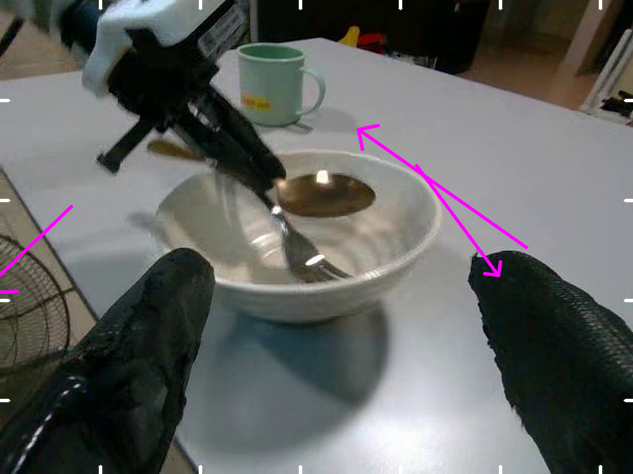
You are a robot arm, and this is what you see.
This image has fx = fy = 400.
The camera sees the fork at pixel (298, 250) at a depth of 264 millimeters.
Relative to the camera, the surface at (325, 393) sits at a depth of 214 millimeters.
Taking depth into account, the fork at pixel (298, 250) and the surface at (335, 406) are 99 millimeters apart.
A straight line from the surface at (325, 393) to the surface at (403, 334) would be 63 millimeters long.
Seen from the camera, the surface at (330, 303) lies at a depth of 201 millimeters.
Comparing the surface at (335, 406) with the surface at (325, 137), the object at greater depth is the surface at (325, 137).
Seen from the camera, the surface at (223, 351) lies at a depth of 231 millimeters.
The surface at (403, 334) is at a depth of 247 millimeters.
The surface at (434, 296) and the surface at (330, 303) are 104 millimeters apart.
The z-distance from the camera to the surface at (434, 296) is 274 millimeters.
